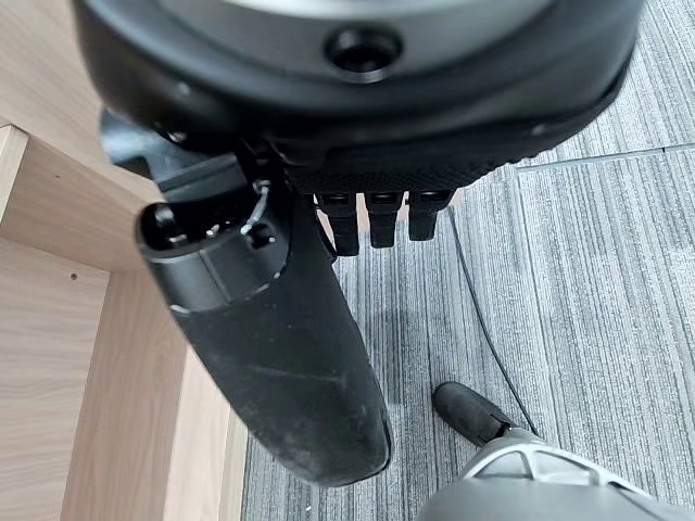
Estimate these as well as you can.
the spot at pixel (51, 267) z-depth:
50.0 cm
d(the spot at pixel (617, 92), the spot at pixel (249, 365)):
8.5 cm
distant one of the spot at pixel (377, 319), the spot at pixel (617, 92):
the spot at pixel (377, 319)
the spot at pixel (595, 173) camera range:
64.1 cm
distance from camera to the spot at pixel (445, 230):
66.6 cm
